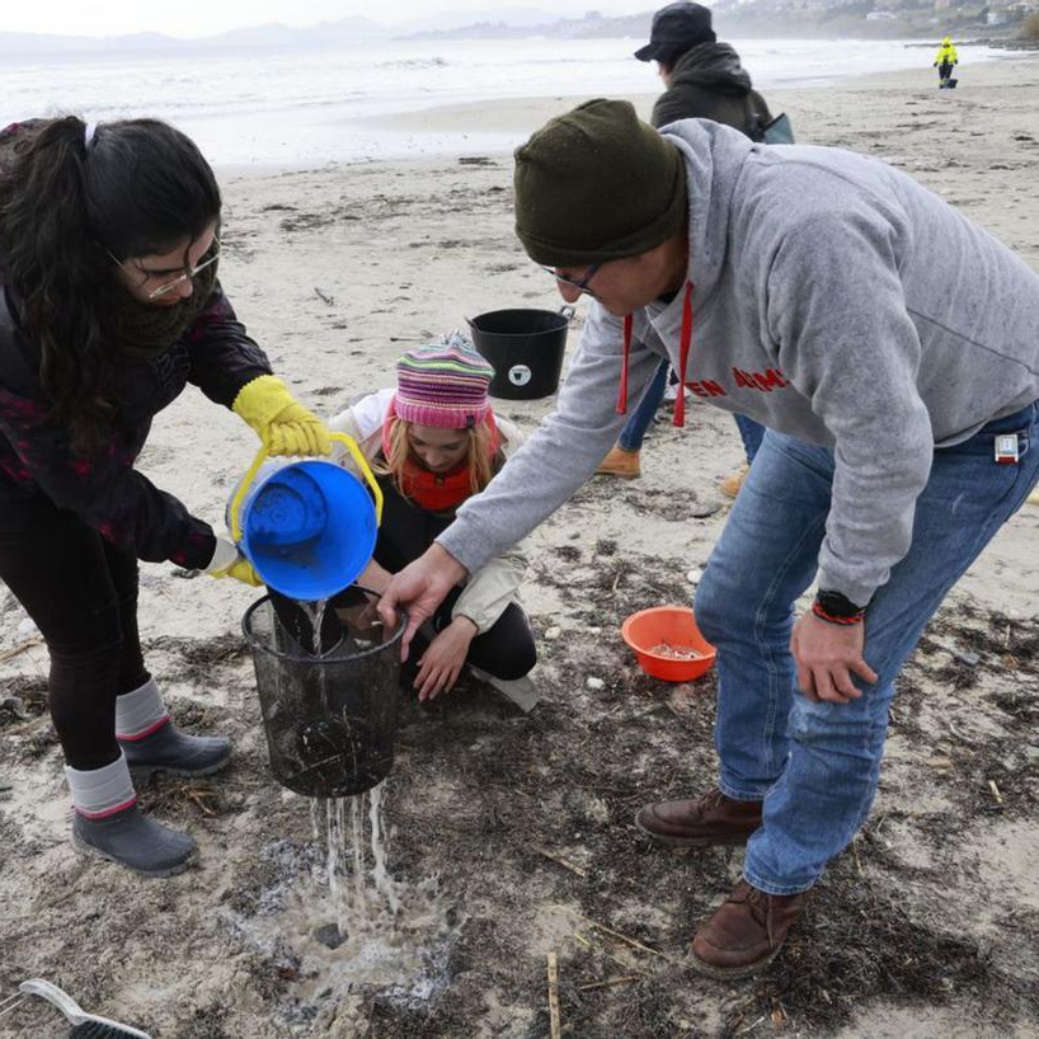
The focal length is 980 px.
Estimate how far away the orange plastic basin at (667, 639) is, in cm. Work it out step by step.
Opposite edges: (627, 647), (713, 647)
Real size ~ 27.6 cm
Apparent size = 713 - 627 = 86 px
Depth = focal length * real size / apparent size = 980 * 27.6 / 86 = 314.5 cm
